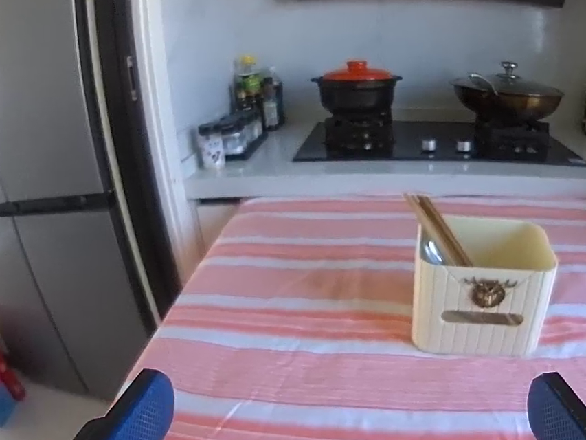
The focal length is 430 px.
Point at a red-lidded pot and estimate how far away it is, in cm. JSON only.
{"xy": [357, 89], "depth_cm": 104.2}
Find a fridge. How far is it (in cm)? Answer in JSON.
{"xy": [14, 97], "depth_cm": 79.4}
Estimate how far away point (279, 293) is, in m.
0.617
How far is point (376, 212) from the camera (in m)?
0.855
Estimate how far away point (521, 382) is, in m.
0.443
